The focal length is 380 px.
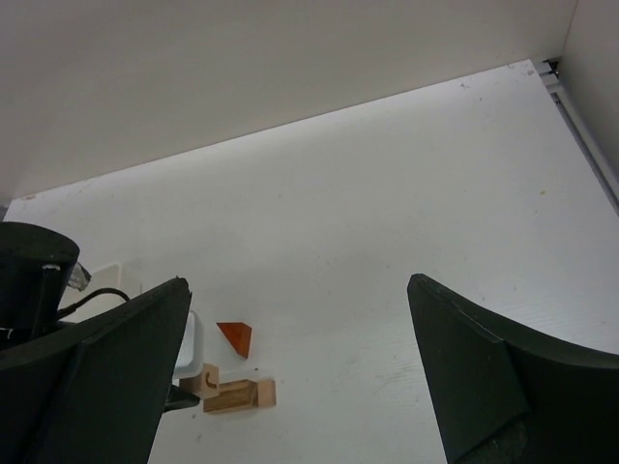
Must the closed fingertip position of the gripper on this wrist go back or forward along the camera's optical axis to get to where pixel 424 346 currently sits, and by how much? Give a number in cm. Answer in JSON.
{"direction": "back", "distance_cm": 1.9}

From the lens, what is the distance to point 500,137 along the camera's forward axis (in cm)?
56.2

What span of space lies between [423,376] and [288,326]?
0.600 feet

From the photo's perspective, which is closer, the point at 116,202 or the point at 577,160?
the point at 577,160

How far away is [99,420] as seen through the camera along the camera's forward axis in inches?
3.40

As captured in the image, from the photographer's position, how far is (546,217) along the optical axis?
0.48m

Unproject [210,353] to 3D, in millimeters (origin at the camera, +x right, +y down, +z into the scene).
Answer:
(-142, 166, 534)

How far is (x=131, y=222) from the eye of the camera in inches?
28.01

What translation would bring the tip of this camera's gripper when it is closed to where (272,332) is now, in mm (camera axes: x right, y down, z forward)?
(-48, 114, 373)

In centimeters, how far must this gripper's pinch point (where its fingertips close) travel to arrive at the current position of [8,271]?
20.1

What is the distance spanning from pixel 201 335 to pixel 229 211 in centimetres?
39.5

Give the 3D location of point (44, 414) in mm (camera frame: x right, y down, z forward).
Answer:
(-49, 33, 69)

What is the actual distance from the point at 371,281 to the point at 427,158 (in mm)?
216

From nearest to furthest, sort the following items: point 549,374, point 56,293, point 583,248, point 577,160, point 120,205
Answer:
point 549,374 < point 56,293 < point 583,248 < point 577,160 < point 120,205

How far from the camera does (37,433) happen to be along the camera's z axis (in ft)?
0.22

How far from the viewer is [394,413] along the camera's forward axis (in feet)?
1.41

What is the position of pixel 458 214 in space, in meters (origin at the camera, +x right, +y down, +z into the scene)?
(0.203, -0.028, 0.523)

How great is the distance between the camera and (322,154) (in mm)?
651

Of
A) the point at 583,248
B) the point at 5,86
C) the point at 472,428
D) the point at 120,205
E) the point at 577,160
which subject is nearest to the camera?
the point at 472,428

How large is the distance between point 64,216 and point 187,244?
1.100 ft

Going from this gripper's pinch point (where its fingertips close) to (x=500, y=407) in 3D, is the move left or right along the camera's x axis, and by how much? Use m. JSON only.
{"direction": "right", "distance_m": 0.044}

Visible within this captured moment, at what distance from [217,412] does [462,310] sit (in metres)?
0.44

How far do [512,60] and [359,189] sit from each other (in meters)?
0.33

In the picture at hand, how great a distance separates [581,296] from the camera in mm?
429

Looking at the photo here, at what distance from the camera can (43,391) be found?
0.07 meters

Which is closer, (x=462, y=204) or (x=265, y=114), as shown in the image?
(x=462, y=204)

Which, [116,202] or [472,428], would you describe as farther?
[116,202]
